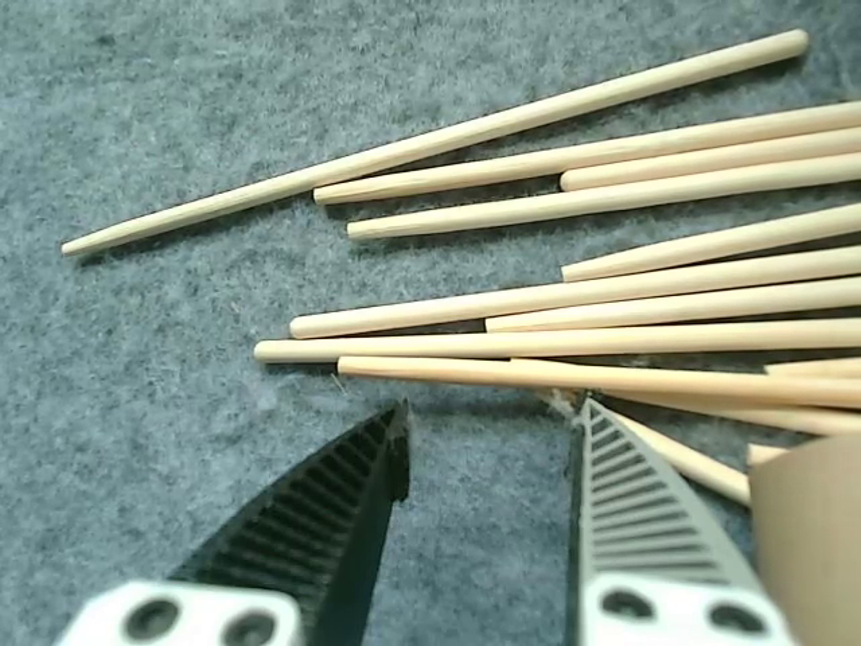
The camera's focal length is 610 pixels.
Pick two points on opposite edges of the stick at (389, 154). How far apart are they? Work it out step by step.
Physical size ≈ 19.3 cm
Endpoints: (62, 246), (807, 39)
Apparent size = √((807 − 62)² + (246 − 39)²) = 773 px
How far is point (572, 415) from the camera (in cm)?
13.3
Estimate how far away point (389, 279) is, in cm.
15.0
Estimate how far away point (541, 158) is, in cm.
14.1
